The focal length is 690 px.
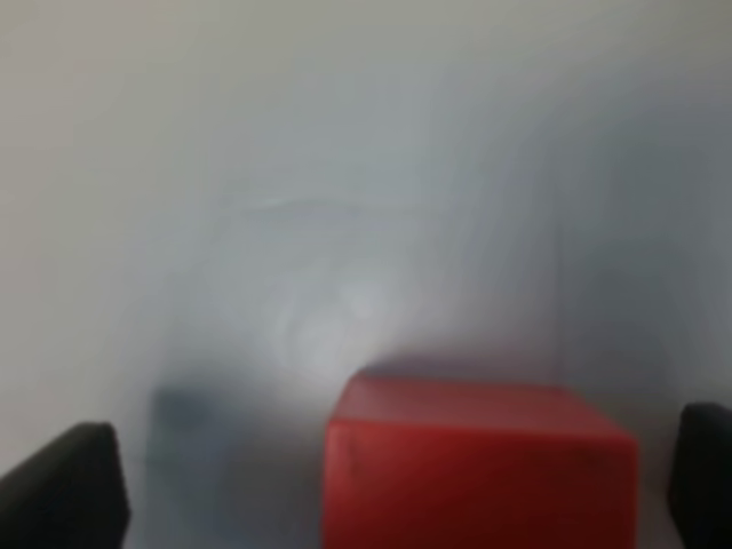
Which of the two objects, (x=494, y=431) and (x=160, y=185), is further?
(x=160, y=185)

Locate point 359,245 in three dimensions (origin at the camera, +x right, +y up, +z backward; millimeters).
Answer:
(-2, 6, -130)

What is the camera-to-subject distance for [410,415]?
10.0cm

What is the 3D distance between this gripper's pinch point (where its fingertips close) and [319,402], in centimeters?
1.7

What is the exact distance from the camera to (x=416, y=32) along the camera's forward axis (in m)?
0.128

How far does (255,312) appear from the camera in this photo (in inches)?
5.22

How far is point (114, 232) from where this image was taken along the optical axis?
13.5 cm

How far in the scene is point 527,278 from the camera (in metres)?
0.127

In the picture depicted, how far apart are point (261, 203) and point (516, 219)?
4.8 cm

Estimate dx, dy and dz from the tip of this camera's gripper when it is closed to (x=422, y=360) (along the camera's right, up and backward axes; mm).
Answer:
(8, 14, -9)

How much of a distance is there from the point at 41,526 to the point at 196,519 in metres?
0.044

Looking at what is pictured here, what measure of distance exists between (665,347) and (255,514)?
0.081 metres

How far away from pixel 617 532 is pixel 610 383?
37 millimetres

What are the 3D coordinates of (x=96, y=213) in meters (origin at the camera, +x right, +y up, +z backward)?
(-0.052, 0.012, -0.135)

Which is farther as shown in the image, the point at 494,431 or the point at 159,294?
the point at 159,294

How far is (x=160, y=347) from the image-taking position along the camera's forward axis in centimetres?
13.5

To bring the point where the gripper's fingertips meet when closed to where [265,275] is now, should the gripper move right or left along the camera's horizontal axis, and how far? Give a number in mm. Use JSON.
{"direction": "left", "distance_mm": 22}

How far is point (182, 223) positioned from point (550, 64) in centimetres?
7.4

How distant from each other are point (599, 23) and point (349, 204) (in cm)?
5.5

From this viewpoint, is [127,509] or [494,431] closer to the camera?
[494,431]

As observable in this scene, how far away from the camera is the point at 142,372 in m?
0.135

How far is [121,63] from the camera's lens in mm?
134

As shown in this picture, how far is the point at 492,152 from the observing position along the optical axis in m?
0.127

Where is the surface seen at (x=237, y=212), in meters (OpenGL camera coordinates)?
(-0.025, 0.012, -0.132)
